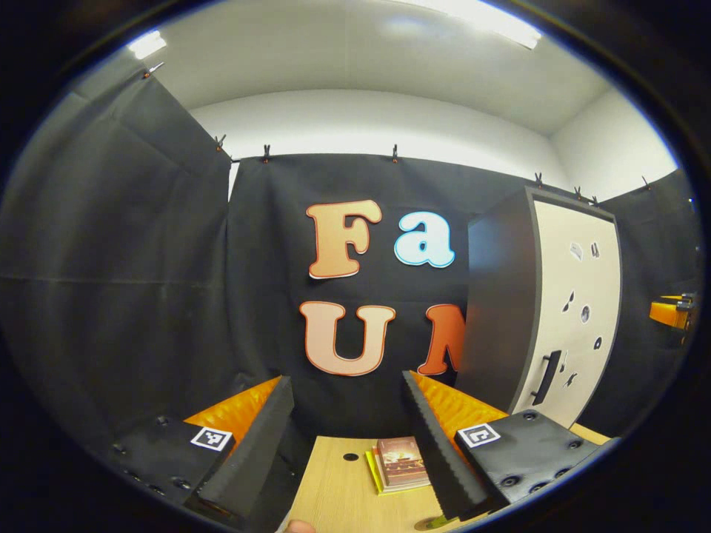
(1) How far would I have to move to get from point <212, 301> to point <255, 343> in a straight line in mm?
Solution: ~247 mm
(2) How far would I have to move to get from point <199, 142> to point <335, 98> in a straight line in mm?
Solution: ~977 mm
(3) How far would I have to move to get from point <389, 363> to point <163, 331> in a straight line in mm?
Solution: ~747 mm
